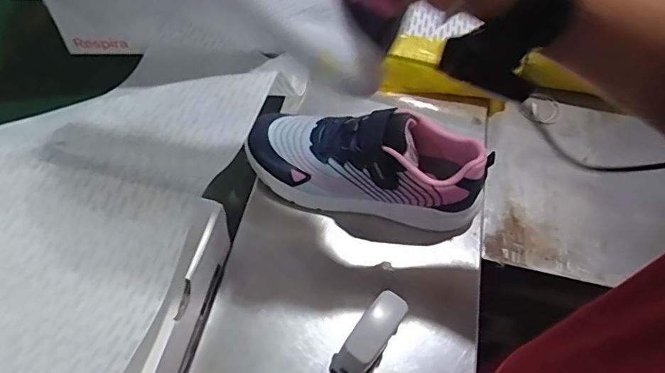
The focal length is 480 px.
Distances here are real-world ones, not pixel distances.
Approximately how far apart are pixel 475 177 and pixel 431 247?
0.330 feet

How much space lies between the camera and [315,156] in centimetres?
52.0

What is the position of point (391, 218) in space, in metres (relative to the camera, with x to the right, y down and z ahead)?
(0.066, 0.036, 0.546)

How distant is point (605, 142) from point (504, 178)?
0.545 ft

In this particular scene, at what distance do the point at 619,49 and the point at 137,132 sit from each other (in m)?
0.443

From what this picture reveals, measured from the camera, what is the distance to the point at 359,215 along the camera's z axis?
542 mm

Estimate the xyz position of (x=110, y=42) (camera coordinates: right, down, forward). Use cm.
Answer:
(-31.6, -20.5, 69.0)

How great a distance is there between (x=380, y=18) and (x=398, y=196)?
20.7cm

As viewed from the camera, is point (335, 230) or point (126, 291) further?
point (335, 230)

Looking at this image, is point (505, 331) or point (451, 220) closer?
point (451, 220)

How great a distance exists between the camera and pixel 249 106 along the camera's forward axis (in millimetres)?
554

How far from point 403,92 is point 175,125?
1.019 ft

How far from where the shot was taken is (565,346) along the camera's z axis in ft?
0.940

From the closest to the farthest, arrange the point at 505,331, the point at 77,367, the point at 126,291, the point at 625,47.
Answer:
the point at 625,47, the point at 77,367, the point at 126,291, the point at 505,331

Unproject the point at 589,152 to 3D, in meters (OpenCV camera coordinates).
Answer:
(0.345, -0.046, 0.650)

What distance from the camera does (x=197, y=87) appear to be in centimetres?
56.6

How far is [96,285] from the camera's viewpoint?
43.3 cm

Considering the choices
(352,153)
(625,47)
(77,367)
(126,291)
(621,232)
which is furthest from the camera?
(621,232)

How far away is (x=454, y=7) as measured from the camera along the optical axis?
336mm

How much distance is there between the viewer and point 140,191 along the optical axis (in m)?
0.456

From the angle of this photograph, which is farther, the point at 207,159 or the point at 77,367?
the point at 207,159

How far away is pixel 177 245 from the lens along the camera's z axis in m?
0.450

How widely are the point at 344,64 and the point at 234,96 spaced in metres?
0.241
